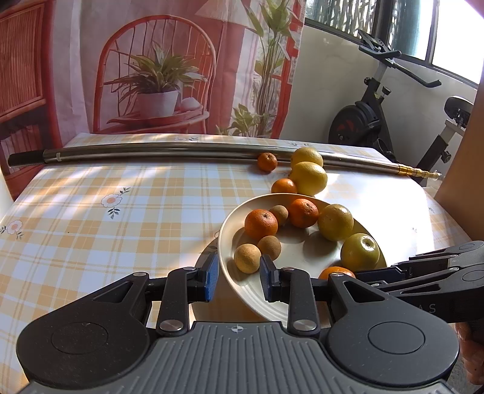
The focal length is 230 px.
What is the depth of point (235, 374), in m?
0.042
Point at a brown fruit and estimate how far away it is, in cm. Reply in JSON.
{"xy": [246, 258], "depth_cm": 20.5}
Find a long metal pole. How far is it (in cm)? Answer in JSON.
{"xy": [151, 150], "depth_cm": 37.2}
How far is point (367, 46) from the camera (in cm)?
86.9
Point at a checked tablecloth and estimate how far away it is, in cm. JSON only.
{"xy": [91, 212], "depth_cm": 25.5}
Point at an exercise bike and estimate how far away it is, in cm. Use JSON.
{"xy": [378, 121], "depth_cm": 99.8}
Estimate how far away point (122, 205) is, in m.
0.275
